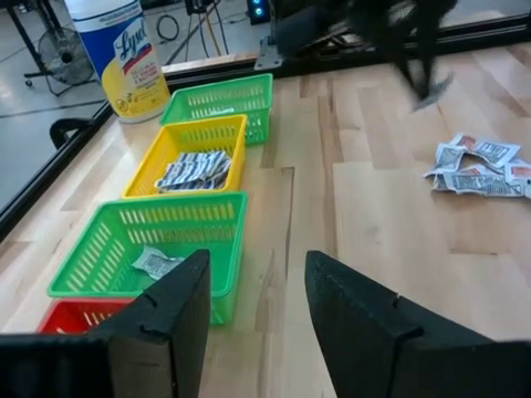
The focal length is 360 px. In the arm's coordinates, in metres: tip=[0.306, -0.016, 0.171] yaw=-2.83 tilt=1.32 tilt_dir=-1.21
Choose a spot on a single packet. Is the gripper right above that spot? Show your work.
Single packet: at (159, 263)
Where the gripper would land: below the picture
Gap right in the picture ≈ -0.106 m
Gap up in the picture ≈ 0.175 m
Picture right, in the arm's axes = (cos(yaw), sin(yaw)) = (cos(-2.83), sin(-2.83)) = (-0.952, -0.307)
Picture up, in the arm's axes = (-sin(yaw), cos(yaw)) = (0.307, -0.952)
Move = gap right * picture right + gap up * picture up = -0.106 * (-0.952, -0.307) + 0.175 * (0.307, -0.952) = (0.155, -0.134) m
Target = tip + move = (0.306, -0.016) + (0.155, -0.134) = (0.461, -0.150) m
Length of the move = sqrt(0.155^2 + (-0.134)^2) = 0.205 m
Lined up (within 0.02 m)? 0.205 >= 0.02, so no
